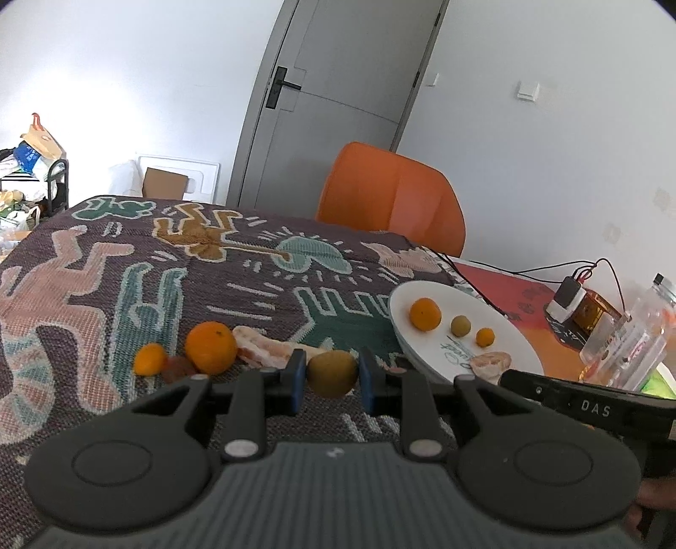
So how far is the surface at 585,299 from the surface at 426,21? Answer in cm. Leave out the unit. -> 174.1
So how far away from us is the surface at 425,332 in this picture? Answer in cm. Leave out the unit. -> 35.1
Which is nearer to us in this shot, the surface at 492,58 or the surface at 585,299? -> surface at 585,299
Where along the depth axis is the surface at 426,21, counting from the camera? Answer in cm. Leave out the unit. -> 131.4
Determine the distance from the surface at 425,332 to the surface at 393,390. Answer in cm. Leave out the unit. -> 26.8
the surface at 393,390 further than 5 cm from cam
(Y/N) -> Y.
